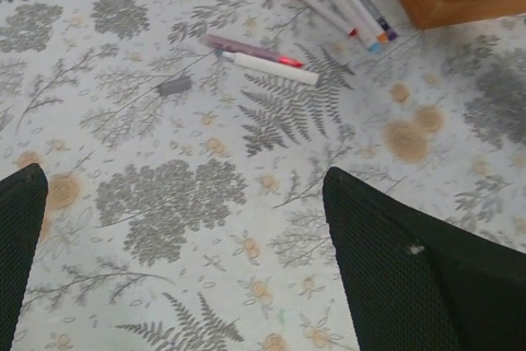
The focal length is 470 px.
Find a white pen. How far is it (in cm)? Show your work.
Location: (250, 61)
Edges: (215, 52), (317, 80)
Size in the image = √((317 - 215)² + (80 - 52)²) = 106 px
Physical size ≈ 10.7 cm
Distance from the camera = focal length · physical size / size in the image = 470 · 10.7 / 106 = 47.4 cm
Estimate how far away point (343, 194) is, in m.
0.13
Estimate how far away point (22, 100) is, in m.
0.43
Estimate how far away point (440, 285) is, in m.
0.08
